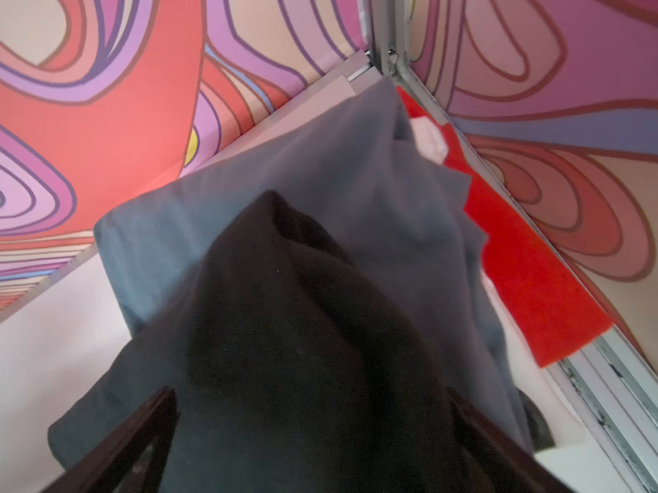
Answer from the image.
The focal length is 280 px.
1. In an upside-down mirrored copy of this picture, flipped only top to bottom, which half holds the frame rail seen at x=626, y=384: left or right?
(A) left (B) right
(B) right
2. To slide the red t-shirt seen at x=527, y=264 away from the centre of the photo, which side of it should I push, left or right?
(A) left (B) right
(A) left
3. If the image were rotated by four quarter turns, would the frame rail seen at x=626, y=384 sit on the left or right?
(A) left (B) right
(B) right
